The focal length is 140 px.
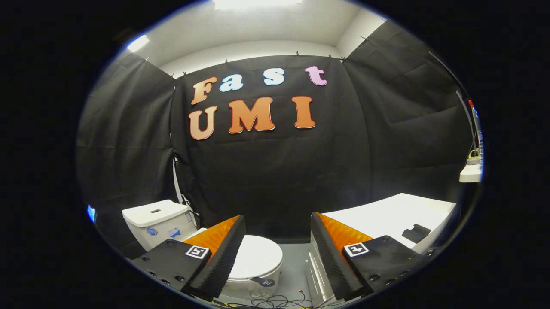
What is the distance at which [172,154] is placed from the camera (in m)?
1.210

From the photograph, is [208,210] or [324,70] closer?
[324,70]

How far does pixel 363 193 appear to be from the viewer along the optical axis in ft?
3.430

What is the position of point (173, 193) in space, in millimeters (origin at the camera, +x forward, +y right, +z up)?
(1148, -1120, -402)

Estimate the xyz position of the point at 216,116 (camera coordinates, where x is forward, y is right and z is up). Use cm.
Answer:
(113.1, -56.2, 45.0)

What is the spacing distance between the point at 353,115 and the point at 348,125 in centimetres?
12.7

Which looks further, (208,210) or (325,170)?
(208,210)

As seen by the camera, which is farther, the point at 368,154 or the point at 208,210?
the point at 208,210

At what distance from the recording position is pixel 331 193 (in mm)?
1072

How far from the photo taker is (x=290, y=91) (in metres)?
1.076

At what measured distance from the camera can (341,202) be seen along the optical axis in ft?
3.504

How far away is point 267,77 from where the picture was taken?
1095 millimetres

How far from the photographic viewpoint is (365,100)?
1.015 metres

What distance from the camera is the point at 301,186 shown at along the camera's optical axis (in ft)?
3.568

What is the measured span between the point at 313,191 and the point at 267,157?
48.7 centimetres

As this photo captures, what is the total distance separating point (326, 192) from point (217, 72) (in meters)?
1.780

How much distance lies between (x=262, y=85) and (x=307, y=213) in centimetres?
135.1
